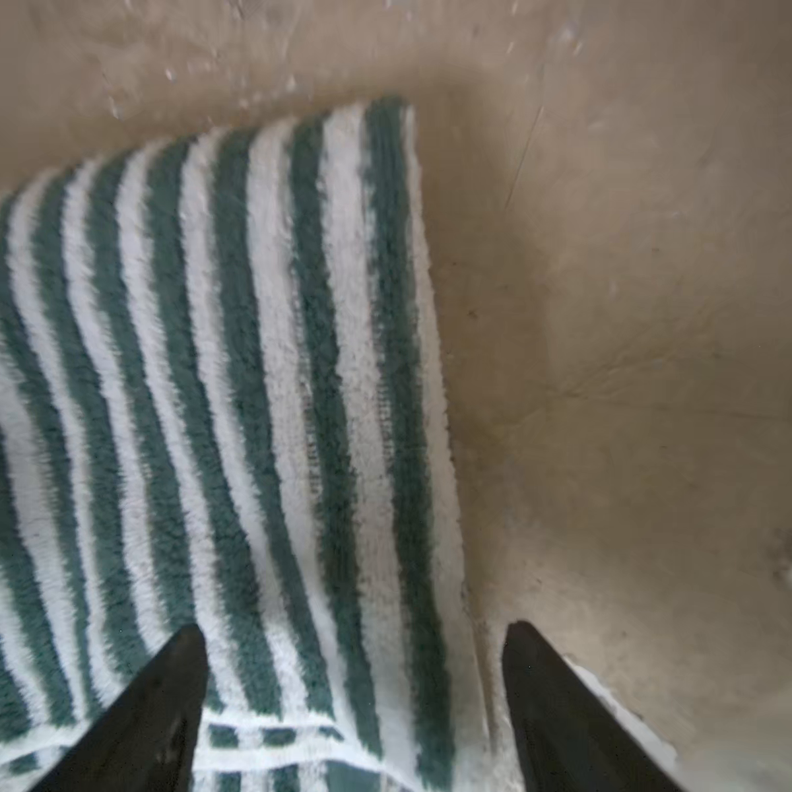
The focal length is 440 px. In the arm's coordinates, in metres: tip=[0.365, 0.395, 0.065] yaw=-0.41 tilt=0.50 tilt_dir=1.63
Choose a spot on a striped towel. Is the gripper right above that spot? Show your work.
Striped towel: at (120, 383)
Going straight down, the gripper lands at: (364, 626)
Gap right in the picture ~ -0.060 m
Gap up in the picture ~ 0.053 m
Picture right, in the arm's axes = (cos(yaw), sin(yaw)) = (cos(-0.41), sin(-0.41)) = (0.917, -0.399)
Picture up, in the arm's axes = (-sin(yaw), cos(yaw)) = (0.399, 0.917)
Move = gap right * picture right + gap up * picture up = -0.060 * (0.917, -0.399) + 0.053 * (0.399, 0.917) = (-0.034, 0.073) m
Target = tip + move = (0.365, 0.395) + (-0.034, 0.073) = (0.331, 0.468) m
Distance to move = sqrt((-0.034)**2 + 0.073**2) = 0.081 m
Lined up (within 0.02 m)? 0.081 >= 0.02, so no
